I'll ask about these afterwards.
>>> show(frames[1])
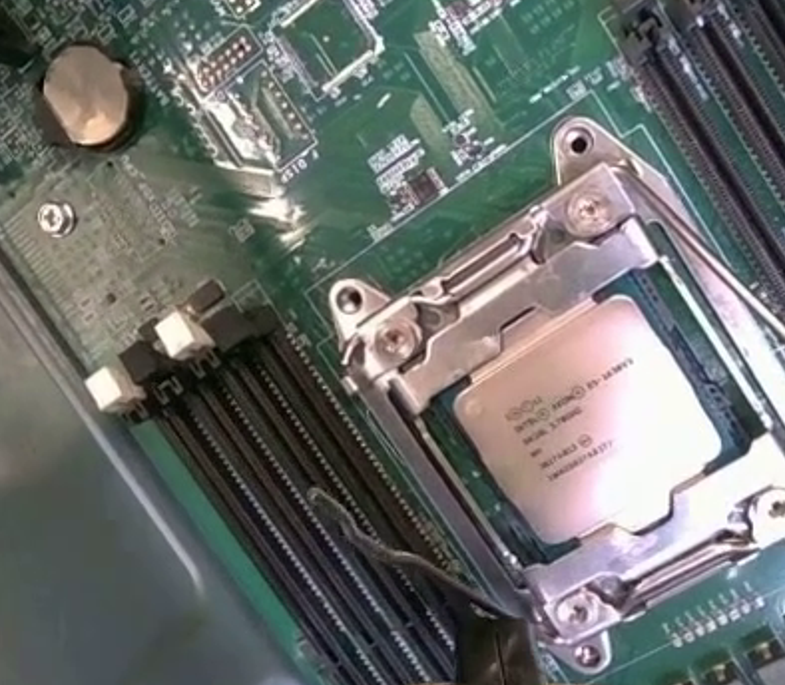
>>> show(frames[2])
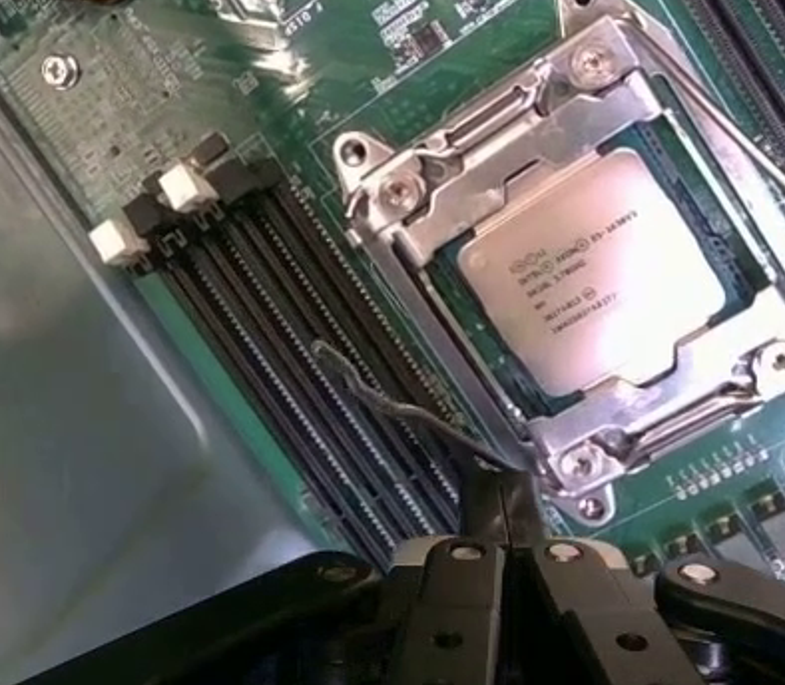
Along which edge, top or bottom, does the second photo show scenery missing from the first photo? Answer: bottom
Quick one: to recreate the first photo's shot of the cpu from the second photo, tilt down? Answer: no
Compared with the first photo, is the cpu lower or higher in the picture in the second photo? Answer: higher
